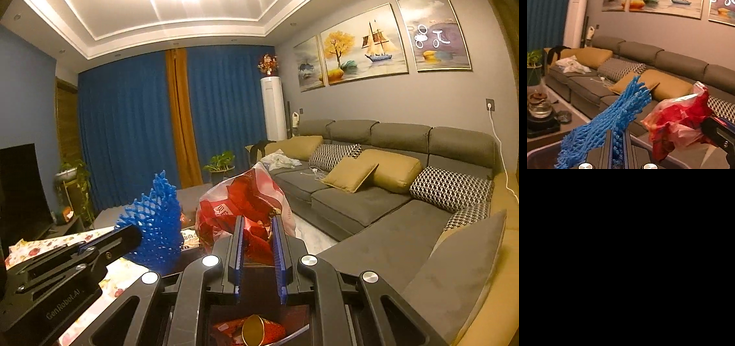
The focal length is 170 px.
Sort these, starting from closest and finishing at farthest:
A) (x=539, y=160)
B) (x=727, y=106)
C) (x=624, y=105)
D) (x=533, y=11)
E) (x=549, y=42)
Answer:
(x=624, y=105), (x=539, y=160), (x=727, y=106), (x=533, y=11), (x=549, y=42)

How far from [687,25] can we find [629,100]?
213.7 centimetres

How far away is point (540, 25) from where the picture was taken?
2.712 m

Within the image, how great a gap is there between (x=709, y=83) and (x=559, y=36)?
9.066ft

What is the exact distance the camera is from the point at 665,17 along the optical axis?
2.183 meters

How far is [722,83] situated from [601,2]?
2.526 m

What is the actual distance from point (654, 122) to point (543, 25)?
3263 millimetres

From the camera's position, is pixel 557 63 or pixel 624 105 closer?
pixel 624 105

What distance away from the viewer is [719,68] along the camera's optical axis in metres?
1.704

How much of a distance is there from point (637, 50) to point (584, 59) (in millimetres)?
843

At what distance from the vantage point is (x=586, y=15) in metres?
3.270

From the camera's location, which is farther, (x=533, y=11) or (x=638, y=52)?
(x=533, y=11)

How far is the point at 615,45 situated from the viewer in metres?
2.562

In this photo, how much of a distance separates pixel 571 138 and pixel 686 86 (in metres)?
1.658

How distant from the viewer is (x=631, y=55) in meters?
2.357

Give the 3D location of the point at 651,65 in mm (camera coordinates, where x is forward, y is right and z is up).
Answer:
(2165, 254, 236)

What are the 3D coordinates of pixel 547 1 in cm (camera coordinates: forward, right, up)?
(266.1, -150.1, 155.5)

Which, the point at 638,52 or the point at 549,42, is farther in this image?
the point at 549,42

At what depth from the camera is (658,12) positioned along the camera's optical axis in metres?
2.237

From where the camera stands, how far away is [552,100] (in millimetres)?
1287

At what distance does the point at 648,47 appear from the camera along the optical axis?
2.241 m

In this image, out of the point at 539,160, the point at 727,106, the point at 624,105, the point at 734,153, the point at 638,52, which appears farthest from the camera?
the point at 638,52

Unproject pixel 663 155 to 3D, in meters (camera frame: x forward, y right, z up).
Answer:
(0.166, 0.035, -0.073)
